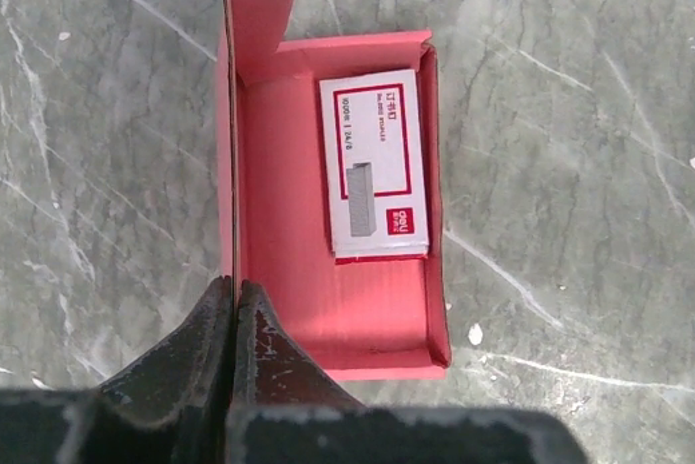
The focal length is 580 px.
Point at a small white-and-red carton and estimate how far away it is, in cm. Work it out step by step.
Pixel: (374, 166)
Opposite edges: (367, 74), (381, 255)
Span in pixels = √((381 - 367)² + (255 - 74)²) = 182 px
True span ≈ 7.1 cm
Depth = focal length · true span / span in pixels = 580 · 7.1 / 182 = 22.6 cm
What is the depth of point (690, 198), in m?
0.217
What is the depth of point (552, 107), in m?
0.227
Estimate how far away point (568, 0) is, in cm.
22.6
